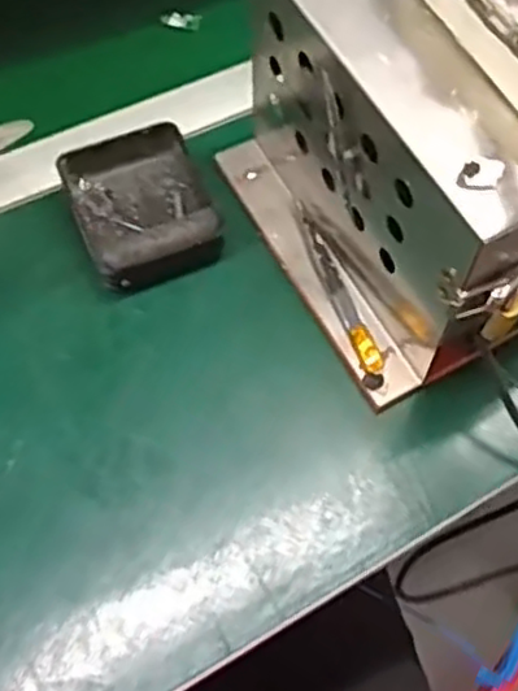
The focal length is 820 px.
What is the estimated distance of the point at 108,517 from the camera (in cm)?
43.9

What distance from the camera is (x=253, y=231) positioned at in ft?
1.68

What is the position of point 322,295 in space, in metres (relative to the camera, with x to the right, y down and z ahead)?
(0.039, -0.030, 0.484)

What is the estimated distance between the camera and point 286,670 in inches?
25.04

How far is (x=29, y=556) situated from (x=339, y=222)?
0.24 meters

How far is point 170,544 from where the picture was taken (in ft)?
1.43

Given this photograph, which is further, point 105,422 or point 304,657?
point 304,657

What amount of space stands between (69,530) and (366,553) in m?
0.15

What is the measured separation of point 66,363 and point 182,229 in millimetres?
100

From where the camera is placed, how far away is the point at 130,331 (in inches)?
18.99

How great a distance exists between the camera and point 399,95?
36.4 centimetres

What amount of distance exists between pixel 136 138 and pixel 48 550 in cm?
25.2

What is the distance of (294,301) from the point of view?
19.46 inches

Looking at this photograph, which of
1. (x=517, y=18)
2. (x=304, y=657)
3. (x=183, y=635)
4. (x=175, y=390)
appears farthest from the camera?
(x=304, y=657)

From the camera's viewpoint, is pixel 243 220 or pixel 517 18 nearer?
pixel 517 18

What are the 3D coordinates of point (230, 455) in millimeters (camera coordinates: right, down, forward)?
(-14, 59, 455)

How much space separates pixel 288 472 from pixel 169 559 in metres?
0.08

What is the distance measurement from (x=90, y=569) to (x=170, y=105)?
299mm

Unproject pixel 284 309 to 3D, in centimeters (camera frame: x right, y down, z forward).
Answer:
(1.7, -2.2, 49.2)

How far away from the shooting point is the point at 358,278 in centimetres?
47.7

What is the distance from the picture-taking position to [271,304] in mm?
493

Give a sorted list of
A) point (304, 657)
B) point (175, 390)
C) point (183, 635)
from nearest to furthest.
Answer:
point (183, 635) < point (175, 390) < point (304, 657)

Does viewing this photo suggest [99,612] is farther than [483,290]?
Yes
